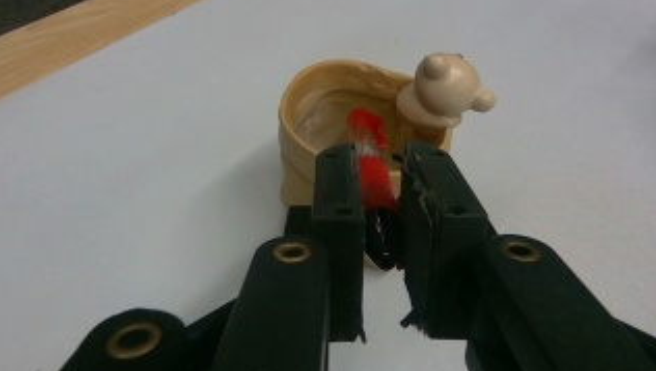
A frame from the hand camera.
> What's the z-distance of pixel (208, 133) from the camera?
Somewhere near 0.286 m.
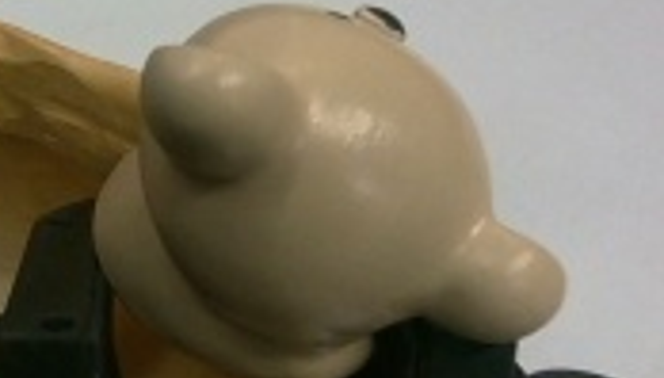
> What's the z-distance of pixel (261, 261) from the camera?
Somewhere near 0.067 m.
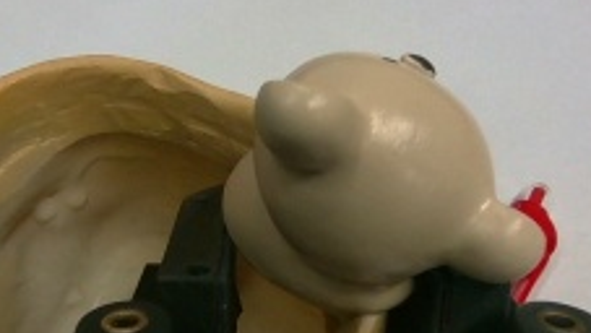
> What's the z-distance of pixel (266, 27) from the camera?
Somewhere near 0.234 m.
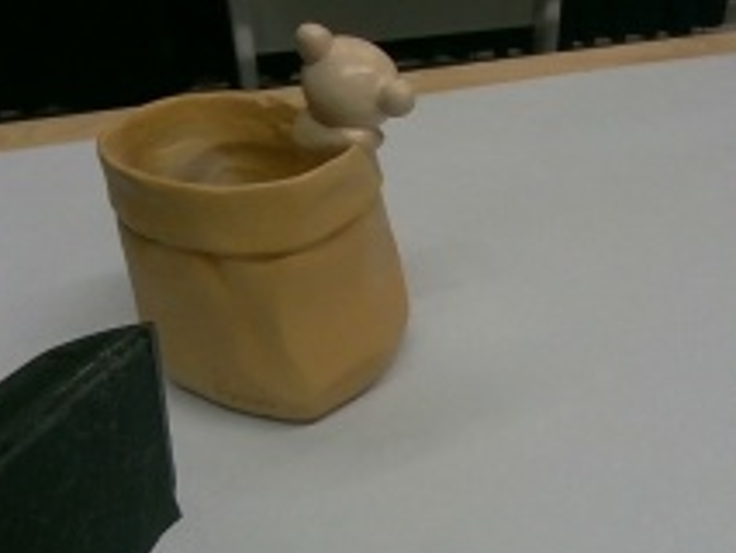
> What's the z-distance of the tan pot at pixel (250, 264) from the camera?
Somewhere near 0.202 m.
